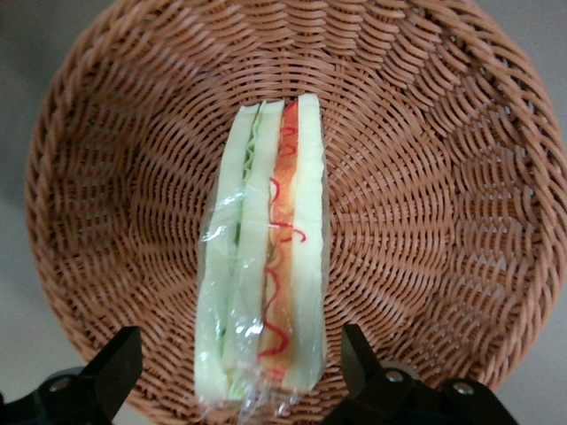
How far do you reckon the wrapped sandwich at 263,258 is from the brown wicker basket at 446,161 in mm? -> About 136 millimeters.
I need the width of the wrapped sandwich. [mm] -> Something like 52 millimeters.
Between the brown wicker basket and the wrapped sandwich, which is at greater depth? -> The brown wicker basket sits farther back.
